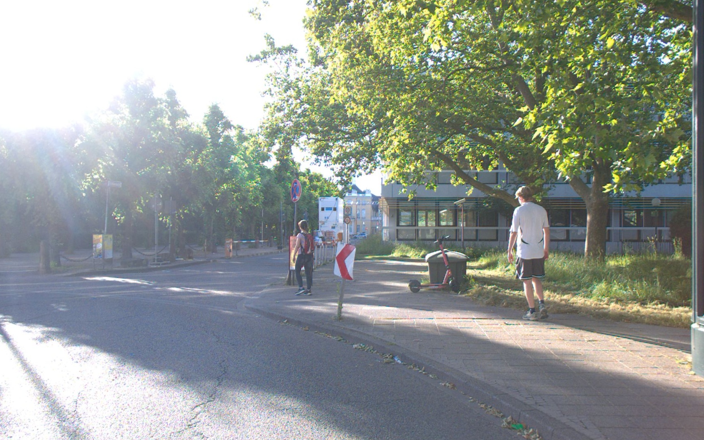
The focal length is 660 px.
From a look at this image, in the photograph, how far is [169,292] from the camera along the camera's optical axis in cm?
1643

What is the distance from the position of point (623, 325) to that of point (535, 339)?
6.38ft

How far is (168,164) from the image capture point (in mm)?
34400

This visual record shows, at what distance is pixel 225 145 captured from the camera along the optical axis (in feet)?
151

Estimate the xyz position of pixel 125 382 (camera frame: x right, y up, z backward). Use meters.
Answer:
(-2.25, -1.54, -6.56)

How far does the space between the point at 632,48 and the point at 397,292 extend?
7993 millimetres

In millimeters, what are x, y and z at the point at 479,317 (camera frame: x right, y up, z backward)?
(1961, -1423, -10127)

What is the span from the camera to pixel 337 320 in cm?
998

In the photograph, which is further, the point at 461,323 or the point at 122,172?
the point at 122,172

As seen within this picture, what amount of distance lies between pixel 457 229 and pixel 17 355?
38.4 m

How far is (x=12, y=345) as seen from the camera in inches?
346

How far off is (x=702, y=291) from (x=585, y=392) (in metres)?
1.73

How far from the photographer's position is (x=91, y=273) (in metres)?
24.2

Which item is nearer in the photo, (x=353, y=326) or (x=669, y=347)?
(x=669, y=347)

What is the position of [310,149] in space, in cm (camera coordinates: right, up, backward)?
(-196, 320, -3132)

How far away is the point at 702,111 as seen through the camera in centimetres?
633

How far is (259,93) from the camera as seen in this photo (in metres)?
28.5

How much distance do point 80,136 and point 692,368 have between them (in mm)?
24781

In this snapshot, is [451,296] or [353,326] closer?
[353,326]

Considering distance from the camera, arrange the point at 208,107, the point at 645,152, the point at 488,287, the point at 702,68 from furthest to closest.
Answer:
1. the point at 208,107
2. the point at 488,287
3. the point at 645,152
4. the point at 702,68

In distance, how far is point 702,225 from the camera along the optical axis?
6.30m

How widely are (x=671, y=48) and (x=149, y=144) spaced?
27365mm

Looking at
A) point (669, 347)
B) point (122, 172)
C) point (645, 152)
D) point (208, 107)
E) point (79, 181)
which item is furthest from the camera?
point (208, 107)
